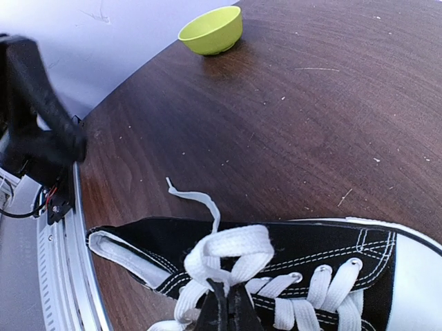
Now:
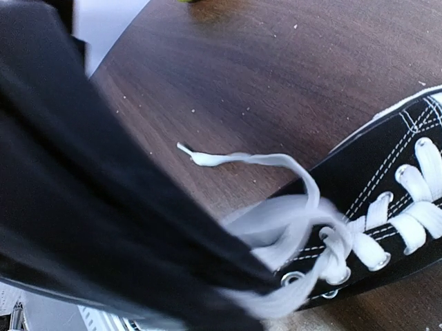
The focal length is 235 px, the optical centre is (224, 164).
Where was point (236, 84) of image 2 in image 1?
[223, 139]
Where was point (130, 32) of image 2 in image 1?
[148, 68]
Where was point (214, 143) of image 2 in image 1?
[194, 183]
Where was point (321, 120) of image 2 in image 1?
[282, 180]
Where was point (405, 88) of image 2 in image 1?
[360, 162]
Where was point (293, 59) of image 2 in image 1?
[273, 126]
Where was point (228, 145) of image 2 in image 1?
[204, 188]
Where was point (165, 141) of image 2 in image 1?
[155, 173]
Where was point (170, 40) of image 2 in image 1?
[179, 86]
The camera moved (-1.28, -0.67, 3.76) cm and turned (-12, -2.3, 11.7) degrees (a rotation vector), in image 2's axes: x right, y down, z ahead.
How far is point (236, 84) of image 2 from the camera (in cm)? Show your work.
In image 1: (223, 139)
Lens distortion: small
Without the rotation = (223, 139) rotated by (12, 2.3, -11.7) degrees = (222, 87)
Shift in x = 222 - 236 = -14 px
Pixels from centre = 222 - 224 = -2 px
Depth = (focal length · move right - pixels from centre · move ahead) / shift = (235 · (-1.28) - (-2) · 3.76) / (-14) = (-300.8 - (-7.52)) / (-14) = -293.28 / (-14) = 20.9 cm
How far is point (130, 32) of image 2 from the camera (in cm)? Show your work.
In image 1: (148, 68)
Lens distortion: too large to triangulate
Depth ≈ 37.3 cm
